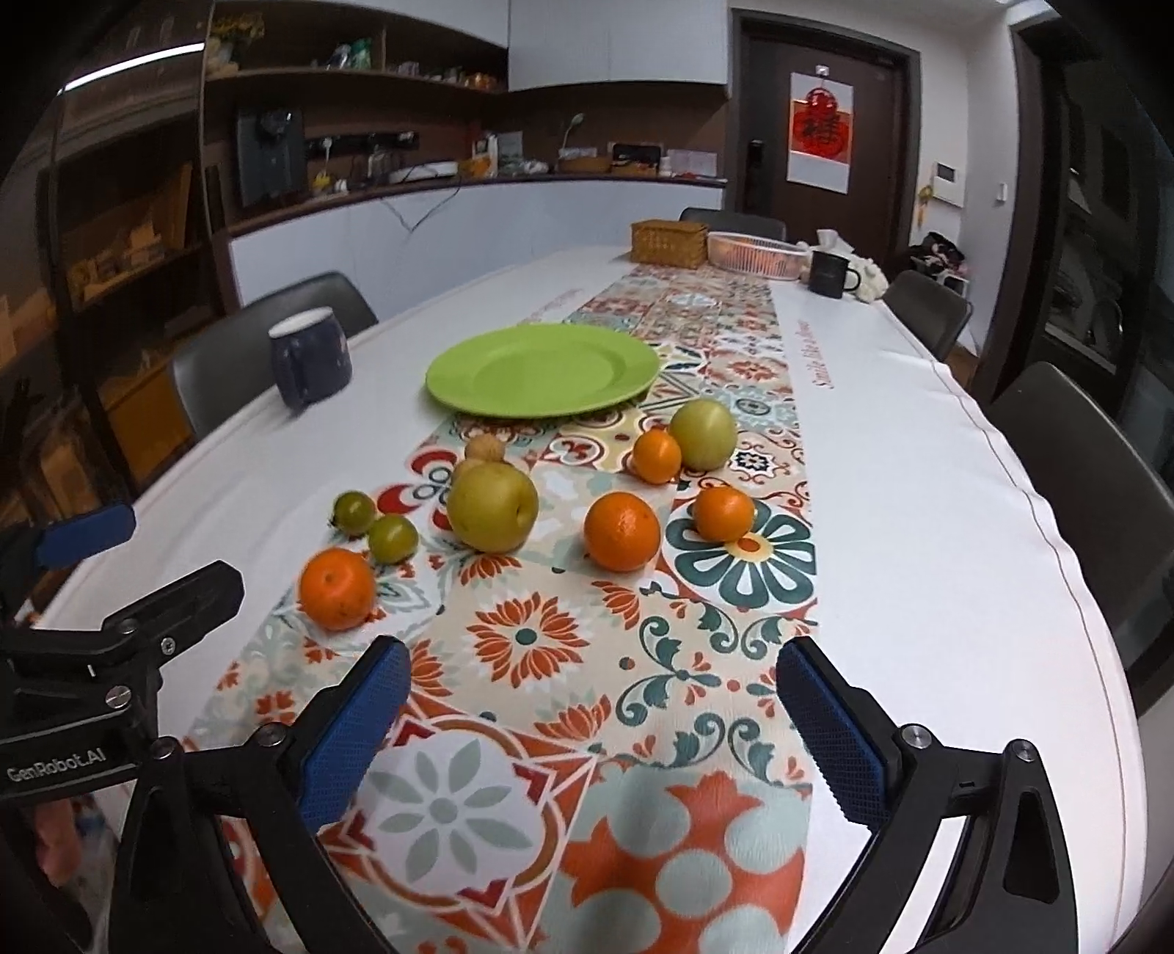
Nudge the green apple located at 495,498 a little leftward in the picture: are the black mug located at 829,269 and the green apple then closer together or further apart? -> further apart
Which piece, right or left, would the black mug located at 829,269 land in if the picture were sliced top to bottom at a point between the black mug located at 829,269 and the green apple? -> right
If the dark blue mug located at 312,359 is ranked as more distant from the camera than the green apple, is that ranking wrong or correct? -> correct
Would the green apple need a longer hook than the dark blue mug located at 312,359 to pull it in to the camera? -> no
